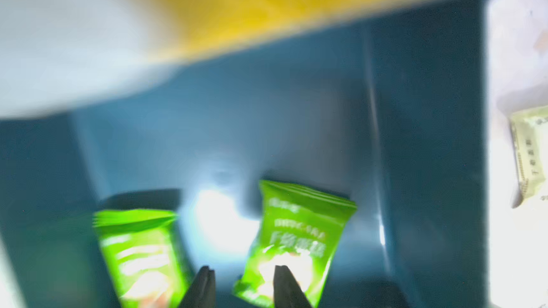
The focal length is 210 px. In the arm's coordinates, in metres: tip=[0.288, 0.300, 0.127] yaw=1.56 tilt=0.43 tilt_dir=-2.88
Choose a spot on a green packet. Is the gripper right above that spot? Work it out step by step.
Green packet: pixel (136, 233)
Spot straight below the gripper: (260, 234)
Error right in the picture ≈ -0.082 m
Error up in the picture ≈ -0.007 m
Picture right, in the arm's axes = (cos(yaw), sin(yaw)) = (cos(1.56), sin(1.56)) = (0.011, 1.000)
Picture up, in the arm's axes = (-sin(yaw), cos(yaw)) = (-1.000, 0.011)
Move = error right · picture right + error up · picture up = -0.082 · (0.011, 1.000) + (-0.007) · (-1.000, 0.011) = (0.006, -0.082) m
Target = tip + move = (0.288, 0.300) + (0.006, -0.082) = (0.294, 0.218) m
Length of the move = √(0.006² + (-0.082)²) = 0.082 m
Lined up (within 0.02 m)? 0.082 ≥ 0.02, so no
